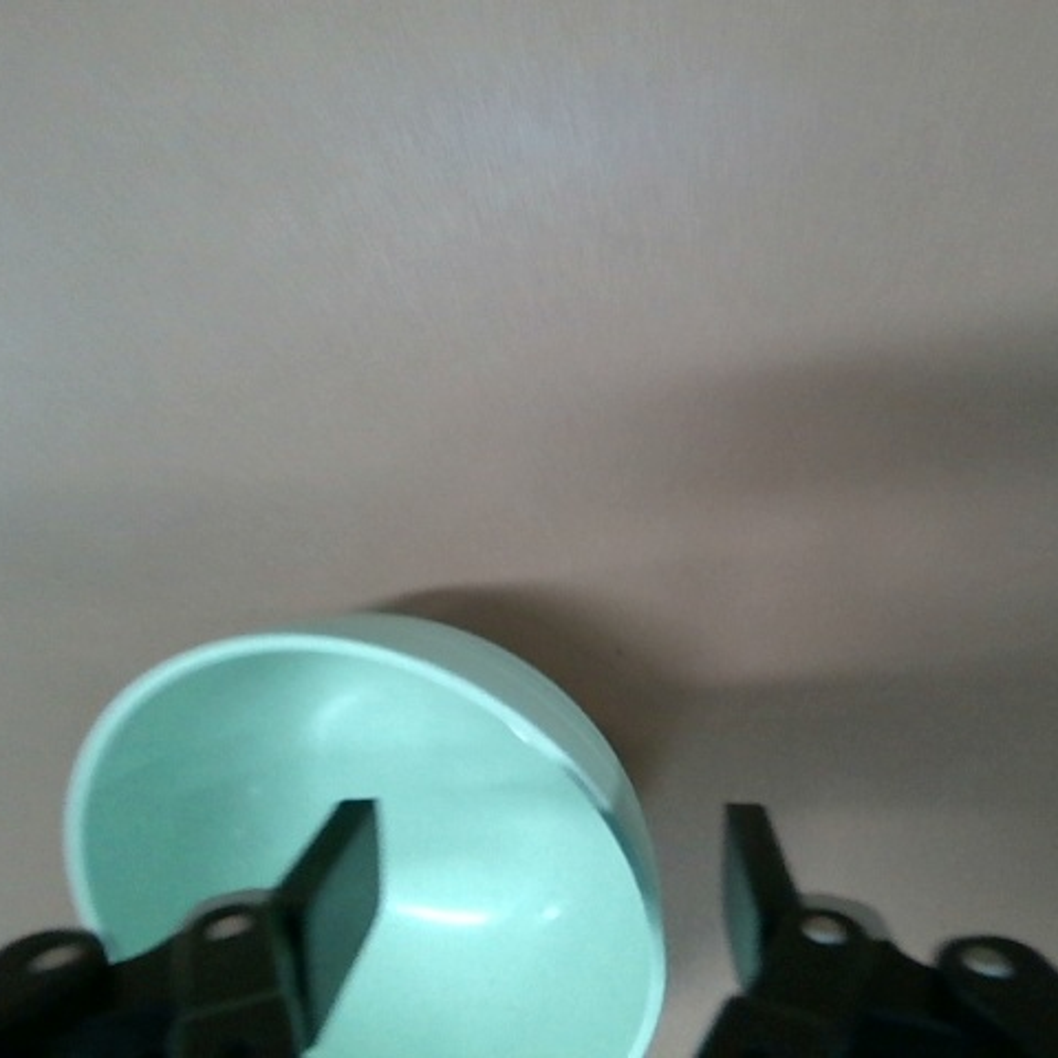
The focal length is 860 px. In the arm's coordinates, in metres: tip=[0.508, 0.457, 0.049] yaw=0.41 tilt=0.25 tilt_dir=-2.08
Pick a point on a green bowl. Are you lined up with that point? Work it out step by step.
Green bowl: pixel (512, 942)
Spot straight below the gripper: (611, 712)
Offset right in the picture ≈ -0.023 m
Offset up in the picture ≈ -0.059 m
Picture right, in the arm's axes = (cos(yaw), sin(yaw)) = (cos(0.41), sin(0.41)) = (0.917, 0.399)
Picture up, in the arm's axes = (-sin(yaw), cos(yaw)) = (-0.399, 0.917)
Move = offset right × picture right + offset up × picture up = -0.023 × (0.917, 0.399) + (-0.059) × (-0.399, 0.917) = (0.002, -0.063) m
New position = tip + move = (0.508, 0.457) + (0.002, -0.063) = (0.510, 0.394) m
Length of the move = √(0.002² + (-0.063)²) = 0.063 m
Lined up (within 0.02 m)? 0.063 ≥ 0.02, so no
